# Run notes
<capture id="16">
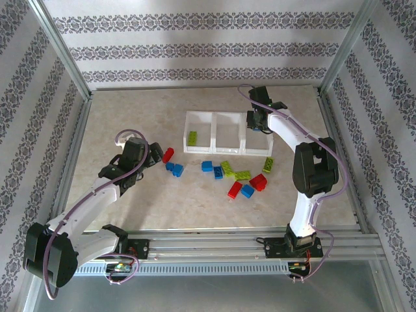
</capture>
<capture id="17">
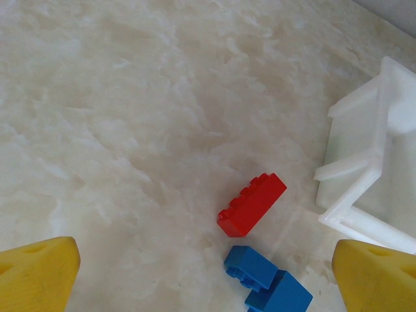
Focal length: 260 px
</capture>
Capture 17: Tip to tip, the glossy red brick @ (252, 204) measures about 6.9 cm.
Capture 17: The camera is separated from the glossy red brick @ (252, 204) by 21.9 cm.
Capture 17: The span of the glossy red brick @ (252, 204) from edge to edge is 2.9 cm.
